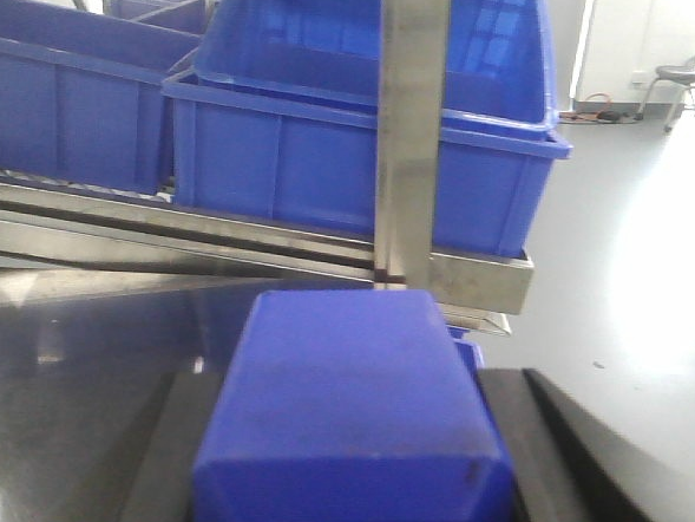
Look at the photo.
Work out how much farther the surface at x=525, y=83 lies from the camera than the surface at x=228, y=408 does.
A. 141.9 centimetres B. 18.5 centimetres C. 71.9 centimetres D. 36.5 centimetres
C. 71.9 centimetres
How far do you reckon the surface at x=207, y=458 is from the surface at x=40, y=26?
A. 503.3 centimetres B. 234.5 centimetres C. 109.3 centimetres D. 50.9 centimetres
C. 109.3 centimetres
Distance of the surface at x=440, y=111 relative to the surface at x=353, y=378?
A. 160.1 centimetres B. 51.6 centimetres C. 109.8 centimetres D. 75.3 centimetres
B. 51.6 centimetres
Work out how far the surface at x=231, y=221 is from the camera's viewpoint.
A. 173.2 centimetres B. 110.7 centimetres C. 70.7 centimetres D. 45.2 centimetres
C. 70.7 centimetres
Checking: how far is the surface at x=207, y=458 from my camera right now?
A. 16.9 centimetres B. 8.3 centimetres
B. 8.3 centimetres
